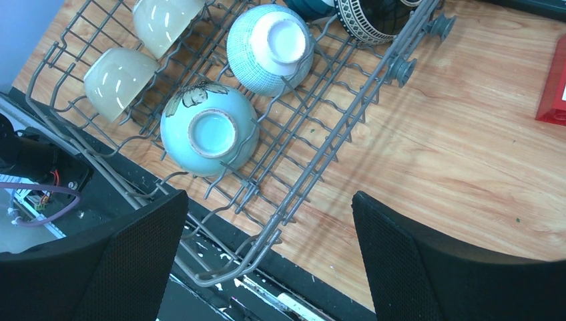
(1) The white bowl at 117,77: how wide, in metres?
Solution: 0.097
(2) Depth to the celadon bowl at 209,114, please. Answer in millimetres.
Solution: 301
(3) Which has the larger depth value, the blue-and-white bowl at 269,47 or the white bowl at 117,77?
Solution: white bowl
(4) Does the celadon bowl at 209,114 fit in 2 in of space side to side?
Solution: no
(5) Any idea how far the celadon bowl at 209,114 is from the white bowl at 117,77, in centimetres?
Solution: 17.5
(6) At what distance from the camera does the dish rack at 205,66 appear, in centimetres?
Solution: 45.3
